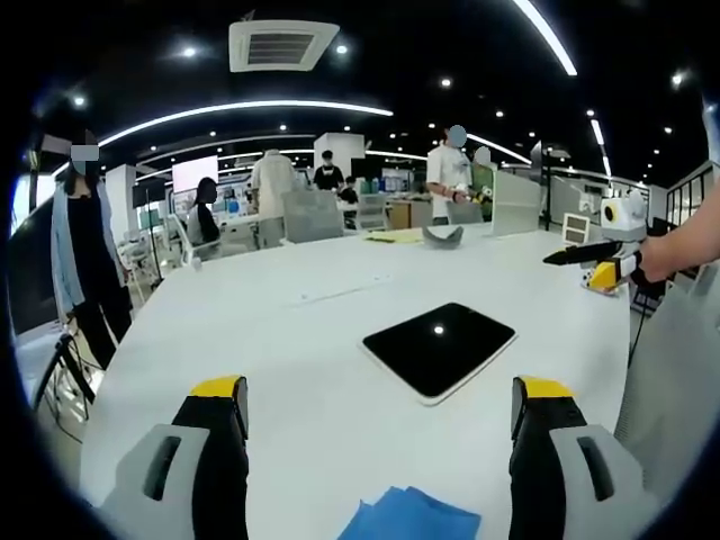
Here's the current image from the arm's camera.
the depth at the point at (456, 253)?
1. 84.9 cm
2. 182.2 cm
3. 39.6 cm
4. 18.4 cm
1.
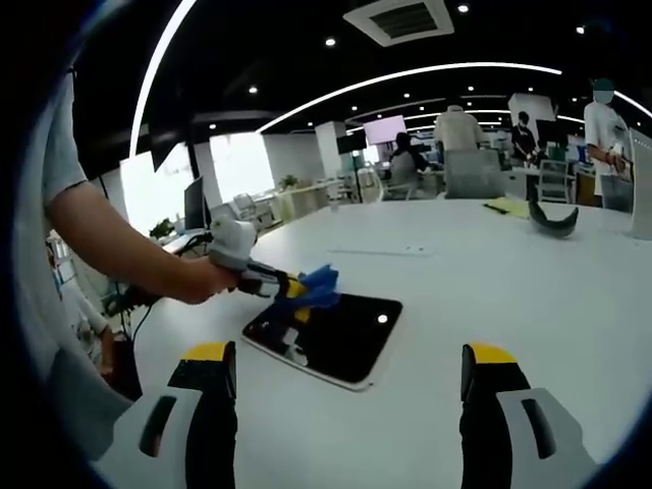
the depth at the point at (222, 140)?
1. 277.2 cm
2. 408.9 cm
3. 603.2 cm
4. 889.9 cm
2.
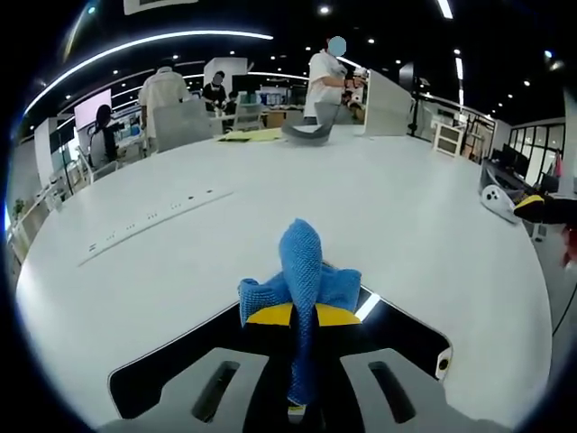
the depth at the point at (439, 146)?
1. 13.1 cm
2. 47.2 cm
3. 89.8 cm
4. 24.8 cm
3.
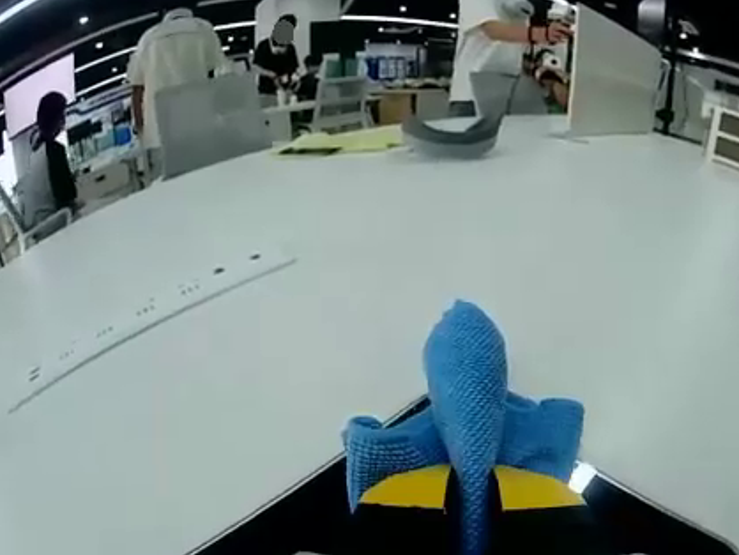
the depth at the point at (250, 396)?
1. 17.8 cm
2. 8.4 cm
1.
